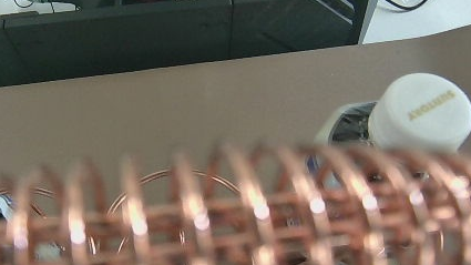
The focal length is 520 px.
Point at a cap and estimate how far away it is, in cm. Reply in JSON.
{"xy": [423, 111], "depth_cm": 17.6}
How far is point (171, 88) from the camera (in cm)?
43.7
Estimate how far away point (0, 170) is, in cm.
41.2
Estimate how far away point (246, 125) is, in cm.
41.7
